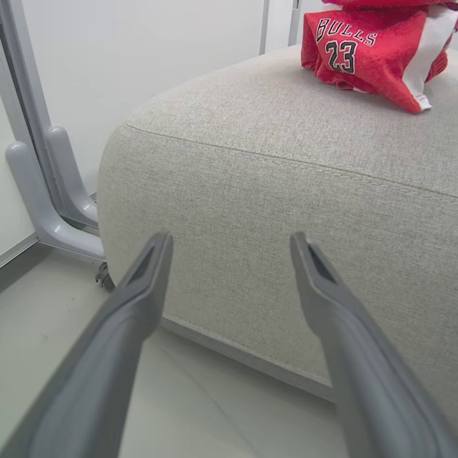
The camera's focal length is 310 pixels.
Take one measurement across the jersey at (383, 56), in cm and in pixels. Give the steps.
True span ≈ 14.3 cm
Edges: (300, 56), (447, 56)
Span in the image = 447 - 300 = 147 px
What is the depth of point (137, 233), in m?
0.316
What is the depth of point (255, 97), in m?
0.304
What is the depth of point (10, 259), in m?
0.517
